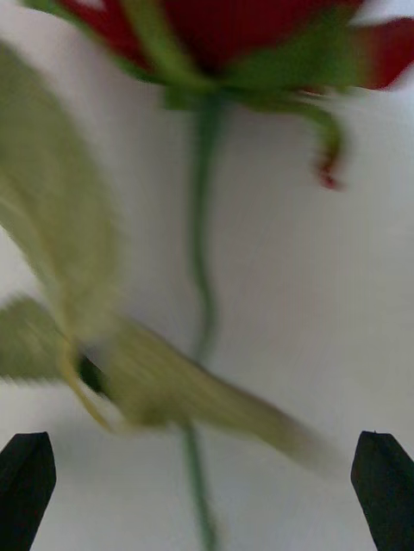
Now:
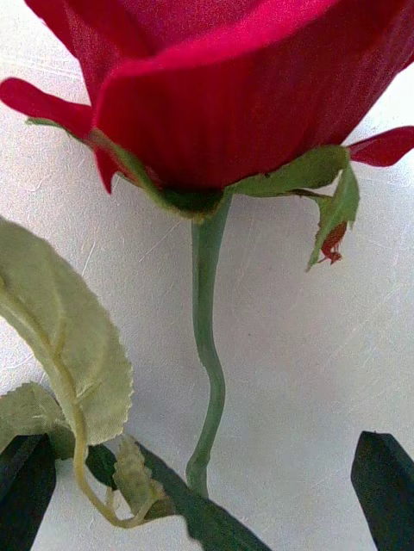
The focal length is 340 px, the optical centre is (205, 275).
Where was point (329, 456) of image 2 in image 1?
[316, 395]
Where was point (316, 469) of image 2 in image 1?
[303, 407]
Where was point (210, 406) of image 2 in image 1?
[201, 337]
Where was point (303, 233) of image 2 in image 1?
[301, 166]
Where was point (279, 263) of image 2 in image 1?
[276, 196]
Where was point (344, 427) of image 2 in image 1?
[332, 367]
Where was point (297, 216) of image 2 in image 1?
[296, 148]
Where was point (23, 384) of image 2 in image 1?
[14, 301]
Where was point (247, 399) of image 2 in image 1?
[237, 332]
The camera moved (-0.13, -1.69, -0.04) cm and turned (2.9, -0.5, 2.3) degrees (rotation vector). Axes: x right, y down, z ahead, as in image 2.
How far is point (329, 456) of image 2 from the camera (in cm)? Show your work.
Match in image 1: (316, 395)
Lens distortion: small
With the camera's turn undone = (316, 395) rotated by (-2.9, 0.5, -2.3) degrees = (327, 410)
Parallax in y = 410 - 456 = -46 px
Pixels from centre = 410 - 275 = 135 px
Depth = (focal length * move down - pixels from centre * move ahead) / parallax = (340 * (-1.69) - 135 * (-0.04)) / (-46) = (-574.6 - (-5.4)) / (-46) = -569.2 / (-46) = 12.4 cm
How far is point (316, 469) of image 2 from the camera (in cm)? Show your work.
Match in image 1: (303, 407)
Lens distortion: small
With the camera's turn undone = (303, 407) rotated by (-2.9, 0.5, -2.3) degrees = (314, 423)
Parallax in y = 423 - 469 = -46 px
Pixels from centre = 423 - 275 = 148 px
Depth = (focal length * move down - pixels from centre * move ahead) / parallax = (340 * (-1.69) - 148 * (-0.04)) / (-46) = (-574.6 - (-5.92)) / (-46) = -568.68 / (-46) = 12.4 cm
